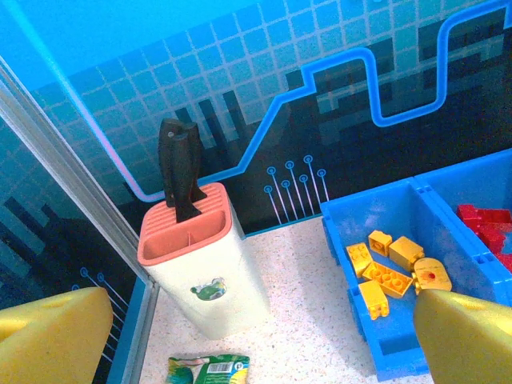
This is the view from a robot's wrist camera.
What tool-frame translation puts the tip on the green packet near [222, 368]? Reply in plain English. Measured from the fingertips in the gripper frame, the green packet near [222, 368] lies 2.0 in left, 13.6 in down and 8.1 in forward.
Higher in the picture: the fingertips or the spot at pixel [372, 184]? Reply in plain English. In the picture, the spot at pixel [372, 184] appears higher than the fingertips.
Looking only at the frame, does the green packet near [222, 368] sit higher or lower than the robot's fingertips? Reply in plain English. In the frame, the green packet near [222, 368] appears lower than the robot's fingertips.
